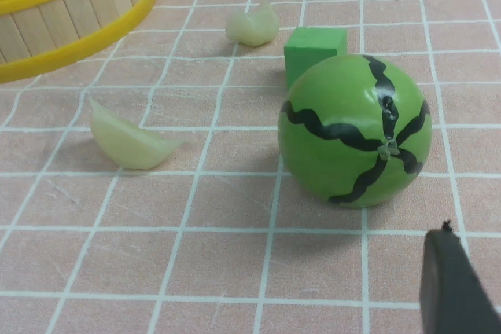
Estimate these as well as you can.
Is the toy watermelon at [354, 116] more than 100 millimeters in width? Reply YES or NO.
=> NO.
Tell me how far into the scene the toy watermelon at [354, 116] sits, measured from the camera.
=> 23.0 centimeters.
